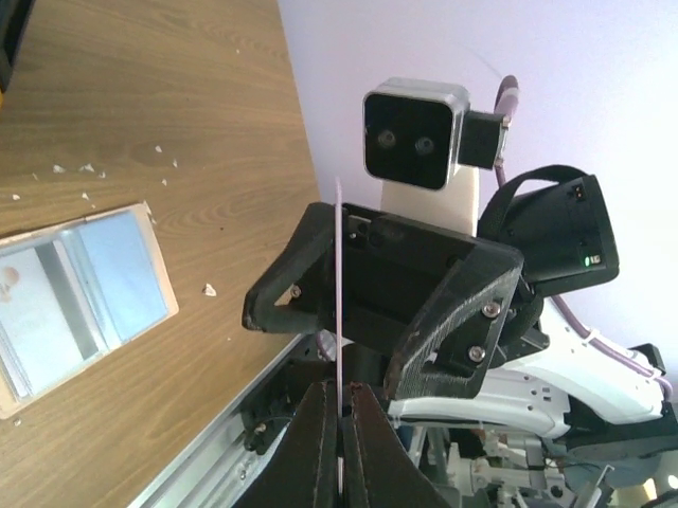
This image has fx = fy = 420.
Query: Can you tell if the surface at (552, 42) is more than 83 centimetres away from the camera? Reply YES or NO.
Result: NO
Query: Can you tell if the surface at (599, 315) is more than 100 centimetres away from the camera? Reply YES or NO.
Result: NO
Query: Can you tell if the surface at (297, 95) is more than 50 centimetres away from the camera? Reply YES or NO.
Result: YES
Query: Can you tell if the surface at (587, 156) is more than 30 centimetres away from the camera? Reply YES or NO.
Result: YES
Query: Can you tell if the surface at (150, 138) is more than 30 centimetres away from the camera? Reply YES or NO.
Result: YES
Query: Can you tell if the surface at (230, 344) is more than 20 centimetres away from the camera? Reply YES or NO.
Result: YES
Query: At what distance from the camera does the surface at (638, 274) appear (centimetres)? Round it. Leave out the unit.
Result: 64
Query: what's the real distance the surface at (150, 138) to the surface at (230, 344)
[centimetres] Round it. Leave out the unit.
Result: 23
